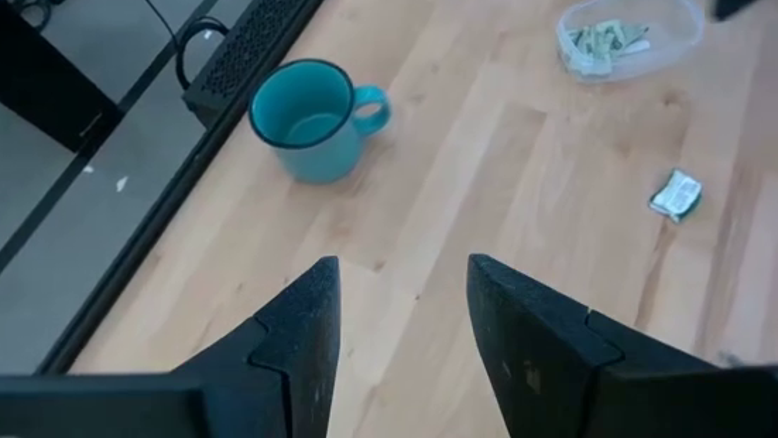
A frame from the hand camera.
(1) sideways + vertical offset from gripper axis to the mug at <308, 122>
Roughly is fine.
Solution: Left by 7 centimeters and down by 5 centimeters
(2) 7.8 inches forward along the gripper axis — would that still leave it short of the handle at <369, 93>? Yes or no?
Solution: Yes
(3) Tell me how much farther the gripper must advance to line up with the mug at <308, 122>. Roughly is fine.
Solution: 43 centimeters
